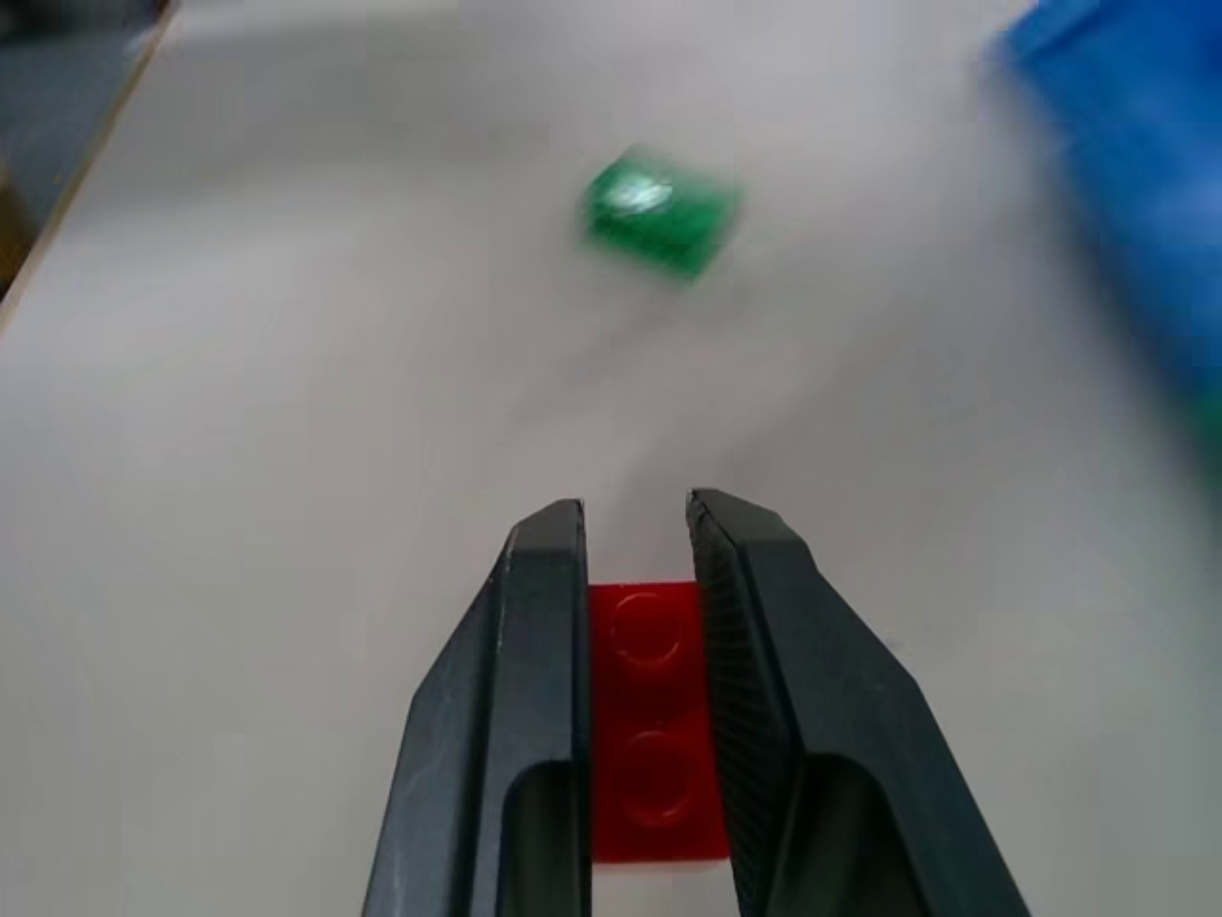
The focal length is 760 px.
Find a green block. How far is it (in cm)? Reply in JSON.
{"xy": [659, 213], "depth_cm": 18.6}
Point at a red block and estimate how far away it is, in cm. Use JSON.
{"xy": [648, 717], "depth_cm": 8.5}
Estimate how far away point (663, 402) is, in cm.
16.0
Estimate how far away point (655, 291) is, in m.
0.177
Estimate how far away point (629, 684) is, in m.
0.086
